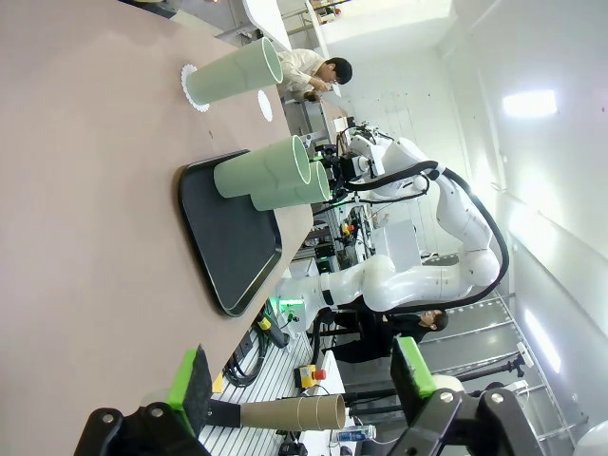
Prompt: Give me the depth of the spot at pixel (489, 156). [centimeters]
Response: The camera is 388.6 cm from the spot at pixel (489, 156).

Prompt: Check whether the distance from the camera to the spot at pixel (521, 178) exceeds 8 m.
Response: nope

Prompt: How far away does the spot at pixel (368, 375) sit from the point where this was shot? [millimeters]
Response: 3779 mm from the camera.

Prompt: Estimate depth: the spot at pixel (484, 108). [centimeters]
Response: The depth is 363.2 cm.

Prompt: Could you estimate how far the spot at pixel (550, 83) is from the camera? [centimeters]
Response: 216.4 cm or so.

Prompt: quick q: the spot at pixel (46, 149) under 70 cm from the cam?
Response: yep

